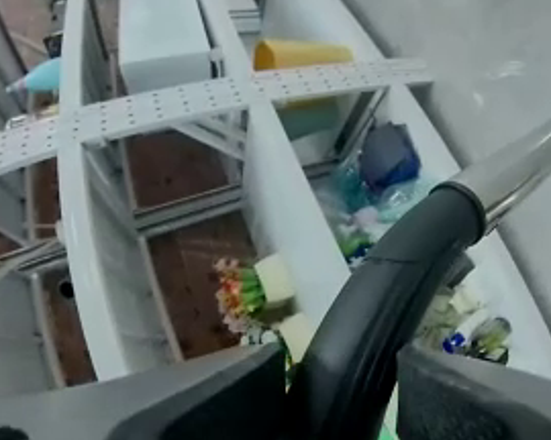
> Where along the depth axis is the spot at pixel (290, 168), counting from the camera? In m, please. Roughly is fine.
0.64 metres
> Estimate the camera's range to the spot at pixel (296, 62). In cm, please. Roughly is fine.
81 centimetres
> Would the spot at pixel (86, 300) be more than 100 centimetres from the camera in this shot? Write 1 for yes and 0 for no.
0
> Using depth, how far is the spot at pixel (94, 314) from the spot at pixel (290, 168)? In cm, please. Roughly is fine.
45 centimetres
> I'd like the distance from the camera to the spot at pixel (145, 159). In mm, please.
1329 millimetres
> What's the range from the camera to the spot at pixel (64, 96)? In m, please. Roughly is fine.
0.64 metres
